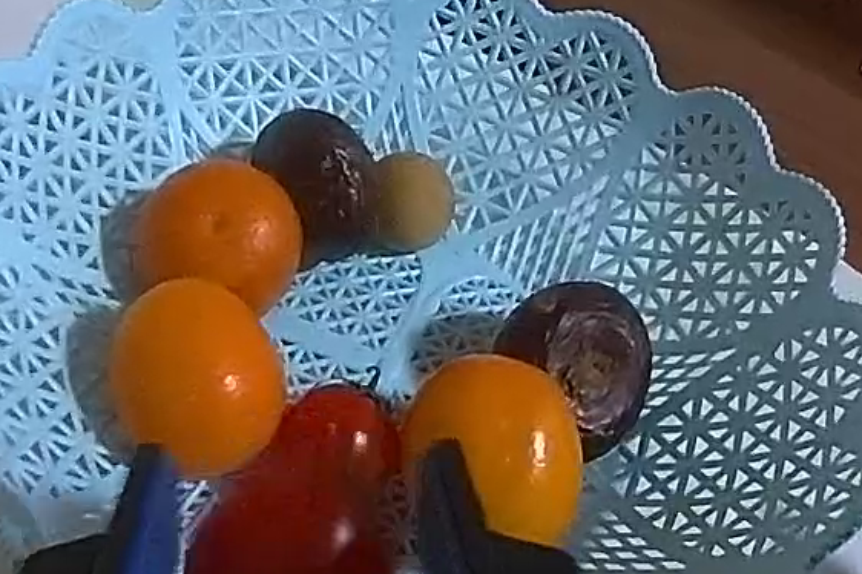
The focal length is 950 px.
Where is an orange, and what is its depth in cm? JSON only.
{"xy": [516, 432], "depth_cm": 17.4}
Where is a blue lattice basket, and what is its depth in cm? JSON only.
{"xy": [753, 459], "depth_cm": 18.5}
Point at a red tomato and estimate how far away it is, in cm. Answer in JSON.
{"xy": [293, 556], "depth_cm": 10.3}
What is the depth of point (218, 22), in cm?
25.5
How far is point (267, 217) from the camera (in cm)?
21.5
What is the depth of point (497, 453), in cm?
17.2
